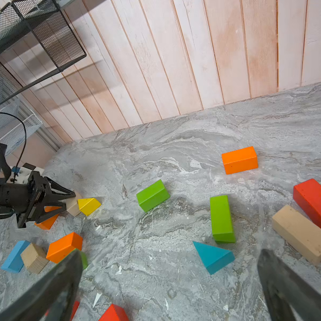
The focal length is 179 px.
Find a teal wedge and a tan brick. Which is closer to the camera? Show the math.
Teal wedge: pixel (214, 257), depth: about 23.9 cm
Tan brick: pixel (302, 235), depth: about 21.5 cm
Depths: 21.5 < 23.9
Closer: tan brick
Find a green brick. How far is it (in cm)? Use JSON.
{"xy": [222, 218], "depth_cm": 27.0}
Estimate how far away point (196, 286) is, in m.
0.251
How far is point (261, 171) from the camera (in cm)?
33.1
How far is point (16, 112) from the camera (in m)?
0.691
